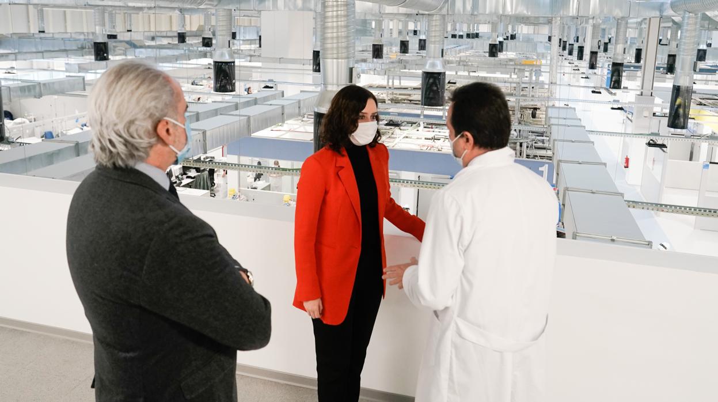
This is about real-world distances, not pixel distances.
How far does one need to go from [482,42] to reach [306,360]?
26.1m

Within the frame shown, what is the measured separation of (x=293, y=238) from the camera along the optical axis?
248cm

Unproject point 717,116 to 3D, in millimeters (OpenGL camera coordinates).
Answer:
(6853, 1623, -11445)

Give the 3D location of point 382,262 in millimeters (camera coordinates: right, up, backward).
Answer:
(79, -211, -2062)

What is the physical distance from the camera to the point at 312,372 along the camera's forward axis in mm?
2619

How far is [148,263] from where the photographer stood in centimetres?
108

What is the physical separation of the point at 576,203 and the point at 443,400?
2.26 m

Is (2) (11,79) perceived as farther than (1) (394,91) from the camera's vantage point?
No

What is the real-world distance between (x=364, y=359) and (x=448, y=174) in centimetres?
487

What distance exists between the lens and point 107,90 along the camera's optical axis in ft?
3.60

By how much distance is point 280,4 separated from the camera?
372 inches

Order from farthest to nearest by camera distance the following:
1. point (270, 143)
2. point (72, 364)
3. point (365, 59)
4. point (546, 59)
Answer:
1. point (546, 59)
2. point (365, 59)
3. point (270, 143)
4. point (72, 364)

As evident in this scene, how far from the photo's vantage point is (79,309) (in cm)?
291

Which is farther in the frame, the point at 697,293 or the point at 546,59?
the point at 546,59

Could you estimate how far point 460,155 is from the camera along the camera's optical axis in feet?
5.09

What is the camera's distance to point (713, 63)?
25.0 meters

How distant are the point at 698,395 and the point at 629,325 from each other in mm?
354

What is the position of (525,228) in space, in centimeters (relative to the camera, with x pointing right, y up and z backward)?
(42, -7, -150)

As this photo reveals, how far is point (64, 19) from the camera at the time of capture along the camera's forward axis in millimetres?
22047

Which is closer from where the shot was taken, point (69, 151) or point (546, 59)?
point (69, 151)

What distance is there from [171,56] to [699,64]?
17.6 metres

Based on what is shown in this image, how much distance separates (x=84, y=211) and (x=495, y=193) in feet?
3.02

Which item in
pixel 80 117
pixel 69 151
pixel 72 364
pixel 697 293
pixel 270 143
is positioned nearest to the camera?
pixel 697 293
